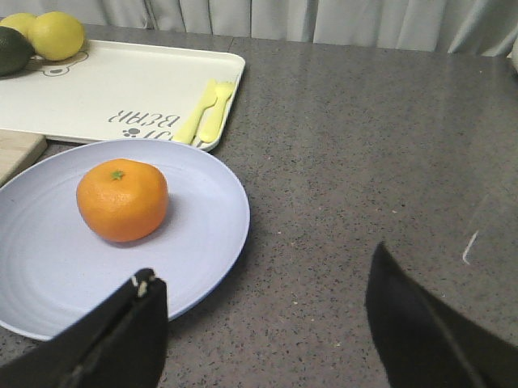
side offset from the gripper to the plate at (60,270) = Left by 17 cm.
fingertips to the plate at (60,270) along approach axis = 19 cm.
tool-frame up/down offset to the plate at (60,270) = Down by 11 cm.
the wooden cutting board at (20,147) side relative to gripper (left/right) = Left.
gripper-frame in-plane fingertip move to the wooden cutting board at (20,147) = Left by 26 cm and down by 4 cm.
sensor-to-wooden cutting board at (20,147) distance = 43 cm.
